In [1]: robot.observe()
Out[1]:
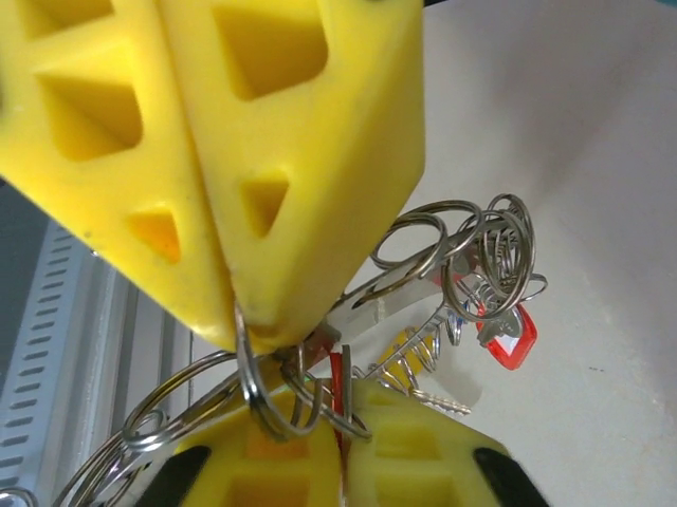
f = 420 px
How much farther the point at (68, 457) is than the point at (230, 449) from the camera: 179 millimetres.
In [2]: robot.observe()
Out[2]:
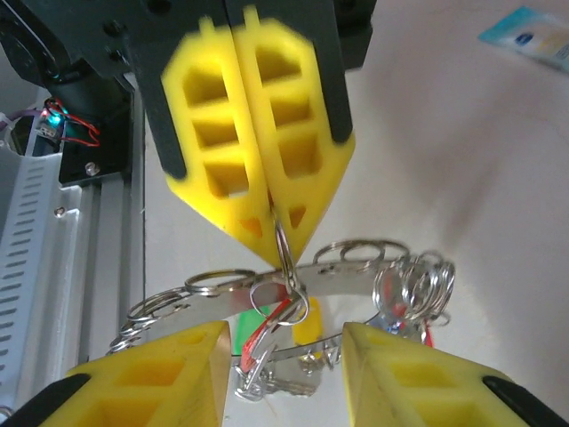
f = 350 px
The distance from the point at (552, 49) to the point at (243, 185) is 462 millimetres.
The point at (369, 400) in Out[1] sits 81 millimetres from the camera.
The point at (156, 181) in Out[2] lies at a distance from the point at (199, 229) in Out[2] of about 75 millimetres.
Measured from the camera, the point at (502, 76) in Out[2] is 391 millimetres away.
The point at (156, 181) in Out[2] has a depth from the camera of 343 millimetres.
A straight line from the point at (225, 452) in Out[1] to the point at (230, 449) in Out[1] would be 1 millimetre long.
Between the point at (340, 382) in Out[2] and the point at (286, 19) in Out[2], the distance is 225 millimetres.
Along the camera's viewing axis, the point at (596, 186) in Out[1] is 276 millimetres out.
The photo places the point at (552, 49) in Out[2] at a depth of 389 millimetres.
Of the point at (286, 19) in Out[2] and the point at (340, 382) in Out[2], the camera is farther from the point at (340, 382) in Out[2].
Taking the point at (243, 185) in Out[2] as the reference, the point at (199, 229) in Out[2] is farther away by 209 millimetres.
